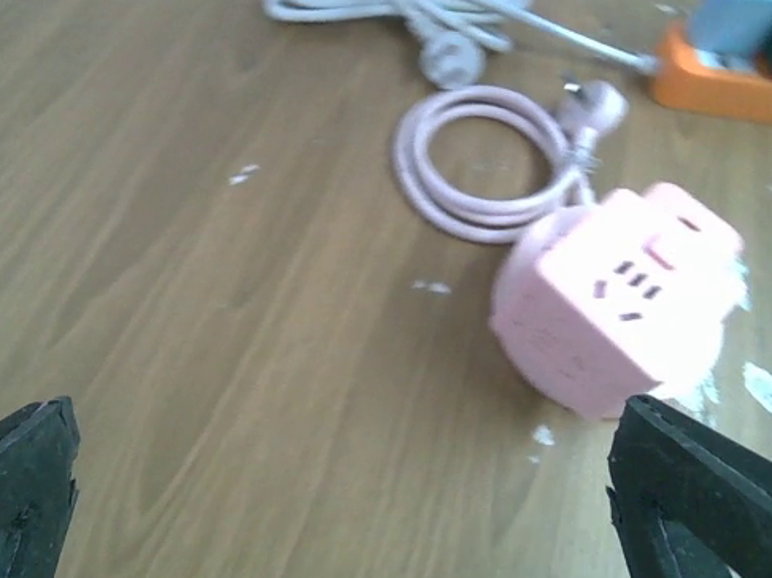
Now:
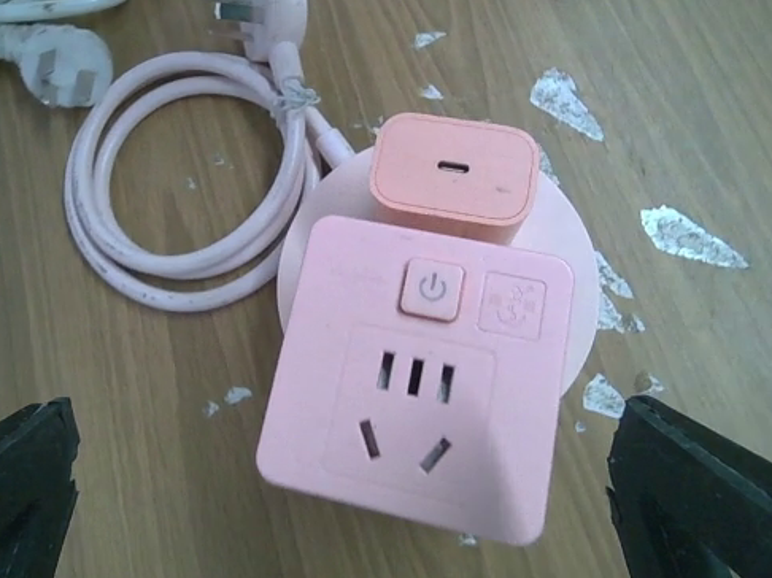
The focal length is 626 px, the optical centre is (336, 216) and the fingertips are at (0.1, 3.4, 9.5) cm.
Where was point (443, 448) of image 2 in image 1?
[635, 317]
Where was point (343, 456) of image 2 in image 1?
[581, 287]
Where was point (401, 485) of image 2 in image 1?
[604, 317]
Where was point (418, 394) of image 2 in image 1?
[636, 287]
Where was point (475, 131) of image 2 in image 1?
[712, 217]
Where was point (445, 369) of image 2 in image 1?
[656, 286]
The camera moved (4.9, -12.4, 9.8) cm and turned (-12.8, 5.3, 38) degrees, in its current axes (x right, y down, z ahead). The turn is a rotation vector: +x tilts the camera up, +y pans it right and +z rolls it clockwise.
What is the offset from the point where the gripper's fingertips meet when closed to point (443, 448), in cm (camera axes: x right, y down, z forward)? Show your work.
Same point in image 1: (635, 317)
Lens distortion: small
With the camera's turn undone = (635, 317) rotated by (12.8, -5.3, -38) degrees = (530, 2)
Parallax in y = 2 - 448 = -446 px
Pixels from centre = 2 - 216 = -214 px
Depth = (focal length * move down - pixels from centre * move ahead) / parallax = (626 * (-12.4) - (-214) * 9.8) / (-446) = (-7762.4 - (-2097.2)) / (-446) = -5665.2 / (-446) = 12.7 cm
Right of the camera = (x - centre x) * depth / focal length = (443 - 336) * 12.7 / 626 = 2.2 cm
Down from the camera = (y - centre y) * depth / focal length = (448 - 216) * 12.7 / 626 = 4.7 cm
Offset = (right, down, depth) - fingertips = (2.2, 4.7, 12.7) - (0.1, 3.4, 9.5) = (2.1, 1.3, 3.2) cm
Between the fingers? no
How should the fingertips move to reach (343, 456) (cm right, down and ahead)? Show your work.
Same point in image 1: (581, 287)
Lens distortion: small
With the camera's turn undone = (581, 287) rotated by (12.8, -5.3, -38) degrees = (473, 9)
Parallax in y = 9 - 456 = -447 px
Pixels from centre = 9 - 216 = -207 px
Depth = (focal length * move down - pixels from centre * move ahead) / parallax = (626 * (-12.4) - (-207) * 9.8) / (-447) = (-7762.4 - (-2028.6)) / (-447) = -5733.8 / (-447) = 12.8 cm
Right of the camera = (x - centre x) * depth / focal length = (343 - 336) * 12.8 / 626 = 0.1 cm
Down from the camera = (y - centre y) * depth / focal length = (456 - 216) * 12.8 / 626 = 4.9 cm
Offset = (right, down, depth) - fingertips = (0.1, 4.9, 12.8) - (0.1, 3.4, 9.5) = (0.0, 1.5, 3.3) cm
Between the fingers? no
